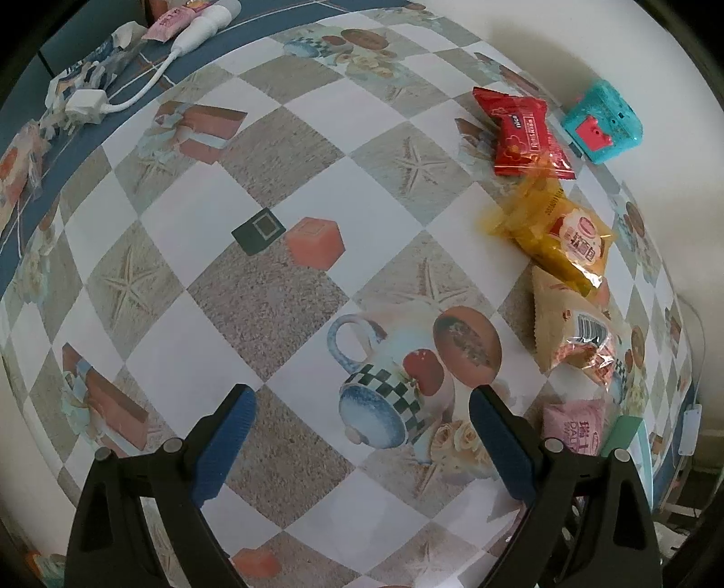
camera to the spot at (189, 260) distance pls
Answer:
Its depth is about 13.1 centimeters.
Tell me the distance from the camera to the spot at (346, 330).
Answer:
Close to 14.1 centimeters.
closer one? the spot at (361, 340) / the spot at (476, 145)
Answer:
The closer one is the spot at (361, 340).
Find the distance between the spot at (361, 340) and the spot at (363, 525).
Answer:
The distance is about 11.3 centimeters.
